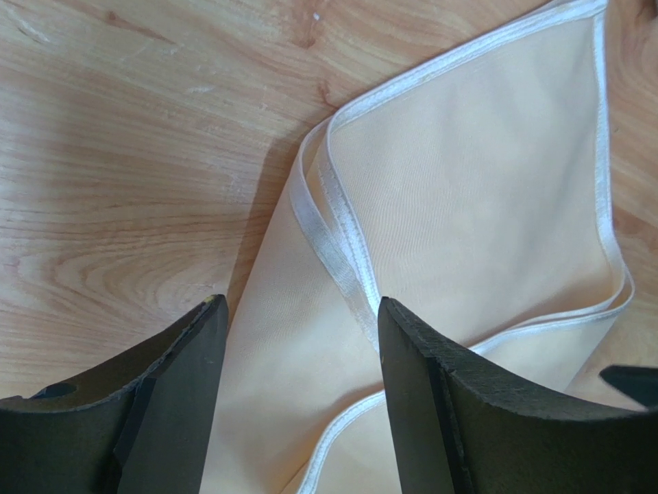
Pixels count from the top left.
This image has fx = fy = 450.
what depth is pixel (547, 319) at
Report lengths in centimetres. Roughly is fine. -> about 29 cm
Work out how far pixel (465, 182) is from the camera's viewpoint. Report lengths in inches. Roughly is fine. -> about 9 in
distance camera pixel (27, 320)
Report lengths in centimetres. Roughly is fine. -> about 14 cm
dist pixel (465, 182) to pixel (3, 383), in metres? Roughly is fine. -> about 0.21 m
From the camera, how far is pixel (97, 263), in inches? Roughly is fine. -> about 6 in
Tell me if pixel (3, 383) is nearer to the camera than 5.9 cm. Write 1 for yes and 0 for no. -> 0
